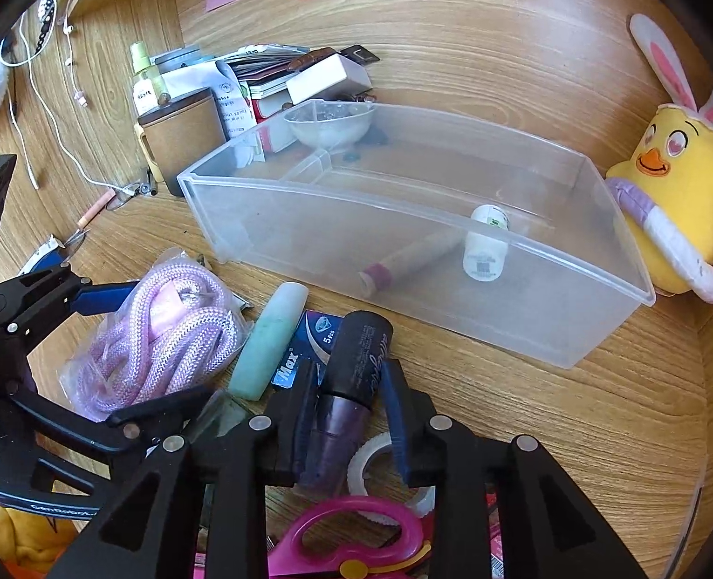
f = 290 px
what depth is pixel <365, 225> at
Roughly 12.0 cm from the viewpoint.
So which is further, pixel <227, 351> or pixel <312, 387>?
Pixel <227, 351> is farther.
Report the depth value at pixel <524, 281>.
I'd estimate 10.4 cm.
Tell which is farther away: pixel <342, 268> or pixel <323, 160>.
Pixel <323, 160> is further away.
